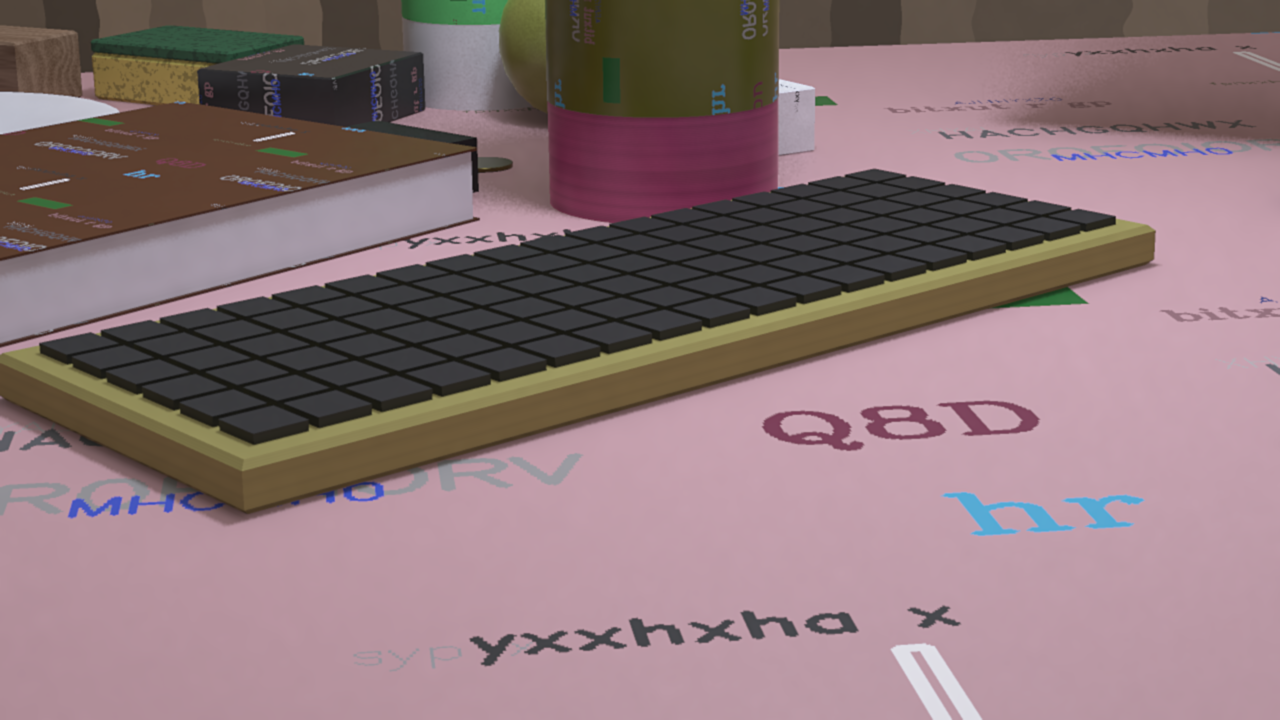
(1) What is the depth value of the keyboard at (549, 330)? Report lengths in cm. Round it. Don't use digits.
Solution: sixty-five centimetres
(2) Judging from the image, how far is the spot at (1096, 326) from the box at (319, 84)? Report lengths in cm. Round it. Don't use digits.
Solution: forty-two centimetres
(3) how far past the spot at (605, 364) is the box at (319, 84), depth-wise
Report lengths in cm. Round it. Don't use digits.
Solution: thirty-eight centimetres
(4) which is nearer, the spot at (938, 86) or the spot at (596, 217)
Solution: the spot at (596, 217)
(5) Give the depth of the spot at (981, 228) relative to the camera. Report lengths in cm. Round it. Don't use digits.
Solution: seventy-six centimetres
(6) How far does the spot at (27, 359) lie from the point of view of this shot? Report lengths in cm. Round it. Don't use digits.
Solution: sixty-three centimetres
(7) What's the spatial distance between the keyboard at (549, 330) and the spot at (596, 217)? Report lengths in cm. Round it. Don't use digits.
Solution: twenty-one centimetres
(8) Report the depth value at the spot at (539, 53). Report lengths in cm. Round it. Don't use digits.
Solution: one hundred one centimetres
